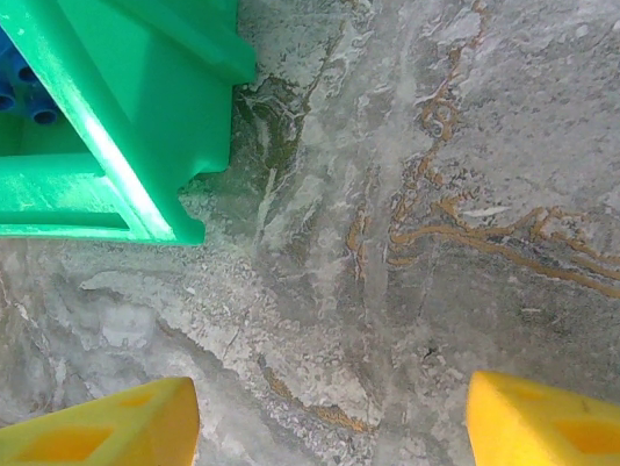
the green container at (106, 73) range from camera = 0.09 metres.
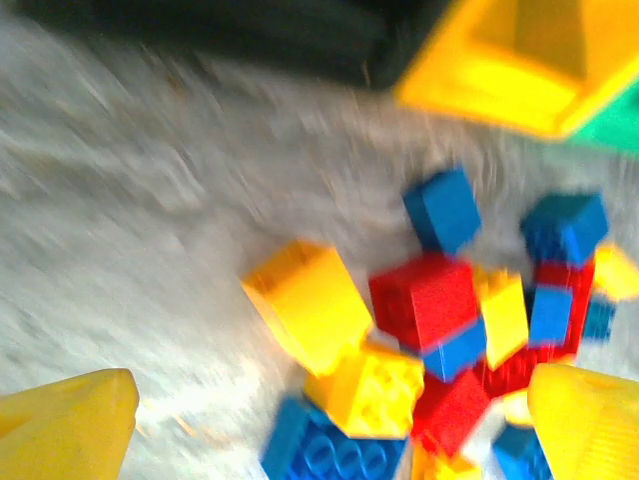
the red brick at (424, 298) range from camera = 0.17 metres.
